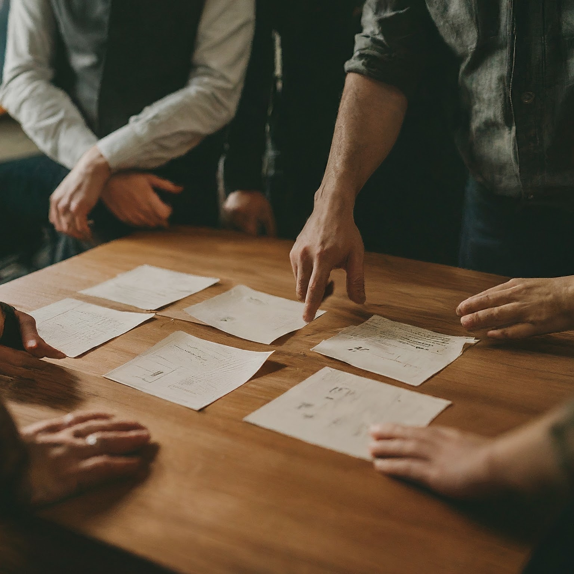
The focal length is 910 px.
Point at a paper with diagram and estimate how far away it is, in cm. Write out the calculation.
Location: (343, 410)
Endpoints: (245, 418), (450, 403)
Apparent span = √((450 - 245)² + (418 - 403)²) = 206 px
Real span ≈ 27.0 cm
Distance from the camera = focal length × real span / apparent span = 910 × 27.0 / 206 = 119.3 cm
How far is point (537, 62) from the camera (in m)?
1.499
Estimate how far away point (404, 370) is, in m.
1.289
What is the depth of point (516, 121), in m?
1.542
